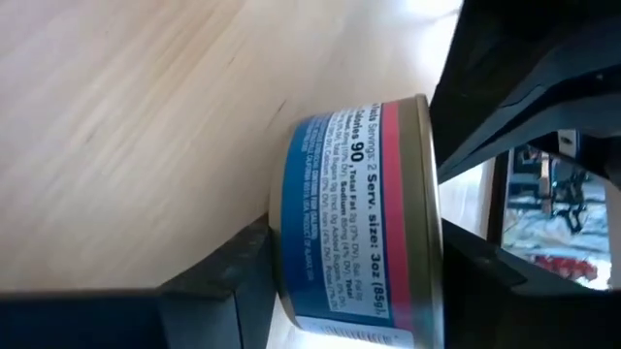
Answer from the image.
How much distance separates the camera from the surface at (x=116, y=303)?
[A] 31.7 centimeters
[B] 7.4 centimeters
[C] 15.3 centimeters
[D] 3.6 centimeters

D

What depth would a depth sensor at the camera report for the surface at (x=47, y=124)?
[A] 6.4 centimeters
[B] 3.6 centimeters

A

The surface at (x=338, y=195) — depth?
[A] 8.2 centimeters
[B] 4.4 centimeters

A

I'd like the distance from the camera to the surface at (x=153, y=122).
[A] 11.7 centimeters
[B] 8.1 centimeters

B

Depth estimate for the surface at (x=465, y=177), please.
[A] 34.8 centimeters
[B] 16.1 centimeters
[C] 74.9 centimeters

A

